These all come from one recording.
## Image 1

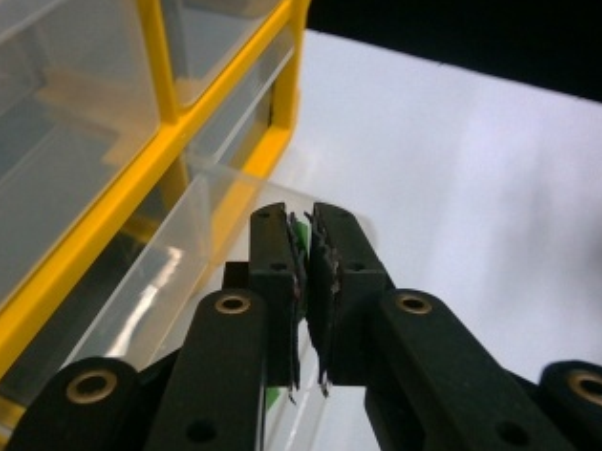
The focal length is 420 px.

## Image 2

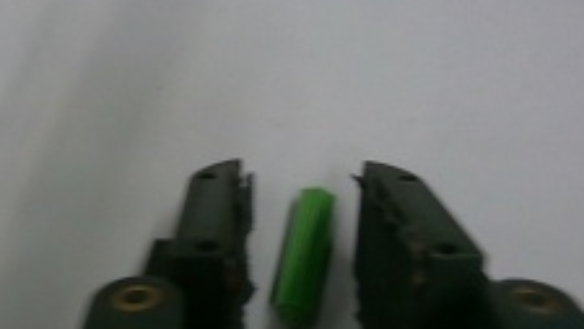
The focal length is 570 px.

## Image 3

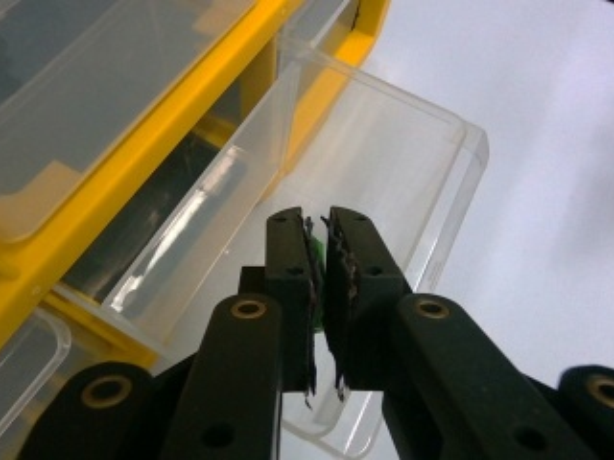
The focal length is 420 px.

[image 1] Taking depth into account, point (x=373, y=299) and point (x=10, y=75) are 9 cm apart.
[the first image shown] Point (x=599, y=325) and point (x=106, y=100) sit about 30 cm from each other.
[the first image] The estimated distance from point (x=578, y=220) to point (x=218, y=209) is 27 cm.
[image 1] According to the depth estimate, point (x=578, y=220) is 32 cm from the camera.
